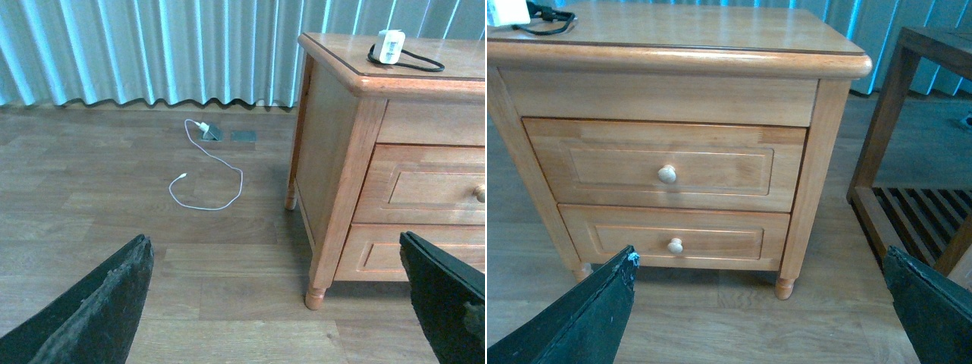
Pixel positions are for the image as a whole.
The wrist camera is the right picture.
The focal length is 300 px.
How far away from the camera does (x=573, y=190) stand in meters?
0.46

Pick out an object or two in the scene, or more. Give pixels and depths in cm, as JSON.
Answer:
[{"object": "charger", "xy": [509, 11], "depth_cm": 34.9}, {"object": "dark side table", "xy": [891, 91], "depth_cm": 67.1}]

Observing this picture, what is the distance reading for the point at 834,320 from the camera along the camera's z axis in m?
0.60

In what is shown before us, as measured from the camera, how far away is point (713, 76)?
1.125 ft

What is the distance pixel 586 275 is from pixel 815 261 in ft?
1.65

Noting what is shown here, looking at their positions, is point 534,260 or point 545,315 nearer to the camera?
point 545,315

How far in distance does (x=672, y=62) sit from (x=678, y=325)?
0.48 meters

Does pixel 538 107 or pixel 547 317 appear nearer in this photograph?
pixel 547 317

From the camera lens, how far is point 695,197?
1.503 feet

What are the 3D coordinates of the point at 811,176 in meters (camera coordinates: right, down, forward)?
(0.116, -0.013, 0.427)

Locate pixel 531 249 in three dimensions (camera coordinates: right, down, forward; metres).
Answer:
(-0.485, 0.156, 0.729)

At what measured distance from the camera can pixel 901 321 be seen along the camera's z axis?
0.09 metres

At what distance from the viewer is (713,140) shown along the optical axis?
0.40m

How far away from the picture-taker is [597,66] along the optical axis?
0.33 meters

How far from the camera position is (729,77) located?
0.34 meters

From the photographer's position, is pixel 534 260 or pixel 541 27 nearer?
pixel 541 27

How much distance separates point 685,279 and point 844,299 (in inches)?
13.55

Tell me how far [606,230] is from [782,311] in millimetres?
376
